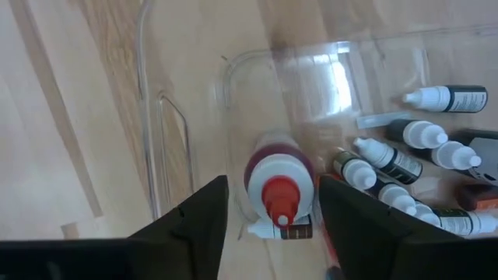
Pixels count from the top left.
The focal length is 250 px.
One person says the small white-capped bottle at pixel (448, 98) is left of the red cap at pixel (281, 194) in the camera view; another says right. Which word did the correct person use: left or right? Format: JSON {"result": "right"}
If the photo were mistakenly rotated 180 degrees and then flipped top-to-bottom, which side of centre would the white cap at pixel (455, 156) be on, right or left? Format: JSON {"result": "left"}
Keeping the red cap at pixel (281, 194) visible while masking the small white-capped bottle at pixel (448, 98), from which side of the image should a card slide in: left or right? Format: JSON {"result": "right"}
Would the white cap at pixel (455, 156) be in the half of this photo touching the neighbouring image if the neighbour went on the right? Format: JSON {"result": "yes"}
If a sensor reports each object's distance from the lens in meters, which reading would be lower, the white cap at pixel (455, 156) or the red cap at pixel (281, 194)? Format: JSON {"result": "the red cap"}
If this image loads line by line from the bottom up, which of the small white-capped bottle at pixel (448, 98) or the red cap at pixel (281, 194) appears on screen first? Format: JSON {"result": "the red cap"}
